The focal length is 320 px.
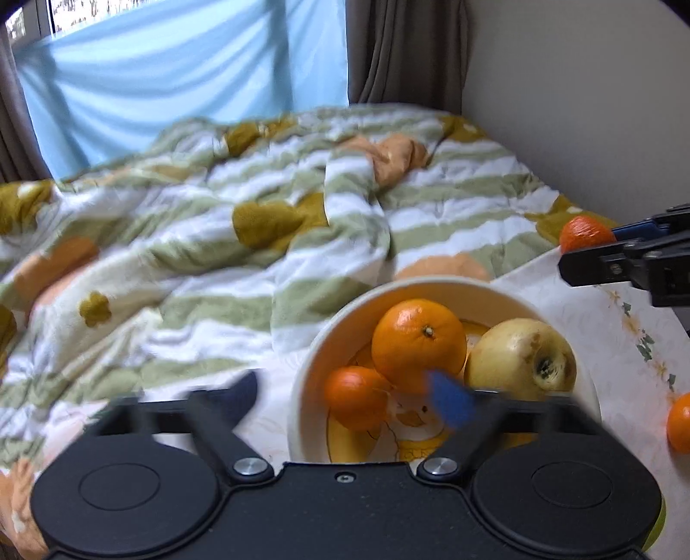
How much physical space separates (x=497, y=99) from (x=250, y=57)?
3.000 ft

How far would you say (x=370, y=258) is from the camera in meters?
0.453

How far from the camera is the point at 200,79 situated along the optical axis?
0.905 m

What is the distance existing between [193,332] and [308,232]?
0.771 ft

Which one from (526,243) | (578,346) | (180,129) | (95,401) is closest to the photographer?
(578,346)

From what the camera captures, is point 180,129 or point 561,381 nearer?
point 561,381

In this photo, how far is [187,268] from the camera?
509mm

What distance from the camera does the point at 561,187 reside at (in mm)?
777

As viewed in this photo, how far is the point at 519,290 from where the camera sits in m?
0.271

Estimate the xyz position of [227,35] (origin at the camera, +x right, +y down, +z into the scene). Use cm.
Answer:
(-42.9, -96.6, 81.5)

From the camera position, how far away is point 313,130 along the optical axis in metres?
0.803

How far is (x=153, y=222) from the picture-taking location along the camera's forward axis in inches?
22.77

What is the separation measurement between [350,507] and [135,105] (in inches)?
54.35

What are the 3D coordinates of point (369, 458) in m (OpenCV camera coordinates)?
(0.014, 0.093, 0.174)

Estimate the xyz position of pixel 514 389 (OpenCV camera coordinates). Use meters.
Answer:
(0.088, 0.046, 0.147)

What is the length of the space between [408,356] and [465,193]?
1.978 feet

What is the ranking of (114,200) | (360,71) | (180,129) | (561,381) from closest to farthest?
(561,381)
(114,200)
(180,129)
(360,71)

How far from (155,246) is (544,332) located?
22.69 inches

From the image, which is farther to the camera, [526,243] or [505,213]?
[505,213]

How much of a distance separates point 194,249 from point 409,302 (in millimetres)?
448

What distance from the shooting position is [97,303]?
43.3 centimetres

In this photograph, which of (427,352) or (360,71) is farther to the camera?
(360,71)

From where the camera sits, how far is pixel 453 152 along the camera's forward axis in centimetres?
74.9
